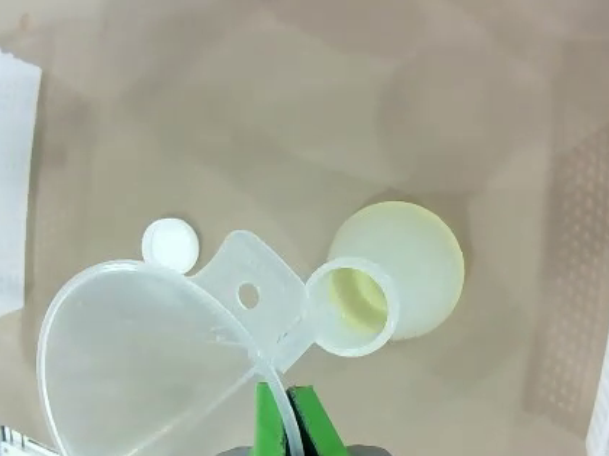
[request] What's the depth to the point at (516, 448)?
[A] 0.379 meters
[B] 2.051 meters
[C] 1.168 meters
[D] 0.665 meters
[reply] A
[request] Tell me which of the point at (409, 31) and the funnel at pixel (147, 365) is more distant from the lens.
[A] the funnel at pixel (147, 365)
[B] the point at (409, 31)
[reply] B
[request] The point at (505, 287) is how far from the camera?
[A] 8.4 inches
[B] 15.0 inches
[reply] B
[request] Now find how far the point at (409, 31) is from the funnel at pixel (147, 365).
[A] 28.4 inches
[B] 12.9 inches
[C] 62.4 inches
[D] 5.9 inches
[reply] B
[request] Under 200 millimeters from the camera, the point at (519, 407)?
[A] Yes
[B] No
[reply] B
